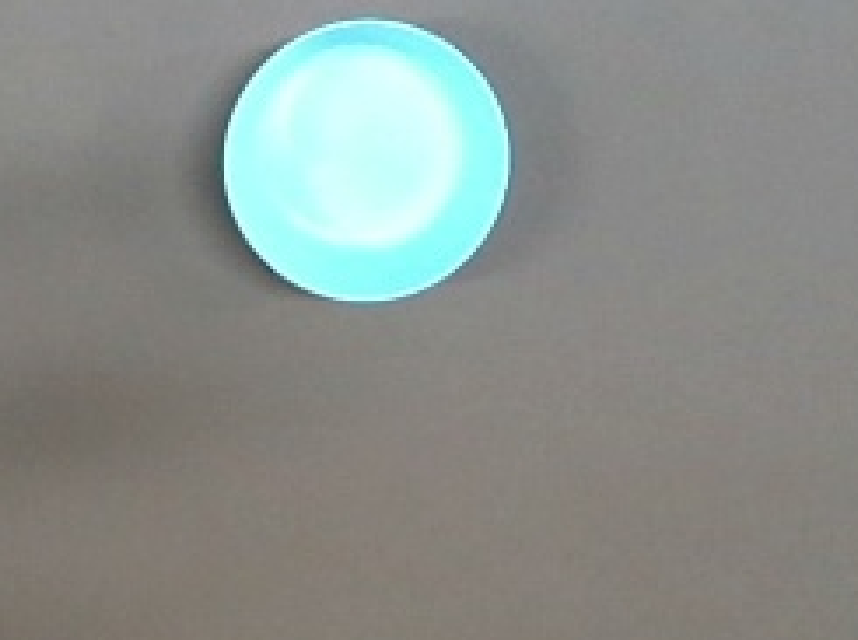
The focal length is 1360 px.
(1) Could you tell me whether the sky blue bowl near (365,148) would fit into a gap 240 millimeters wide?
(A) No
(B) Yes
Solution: (B) Yes
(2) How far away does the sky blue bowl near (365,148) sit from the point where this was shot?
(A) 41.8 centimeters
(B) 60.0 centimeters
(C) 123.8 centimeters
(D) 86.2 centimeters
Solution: (B) 60.0 centimeters
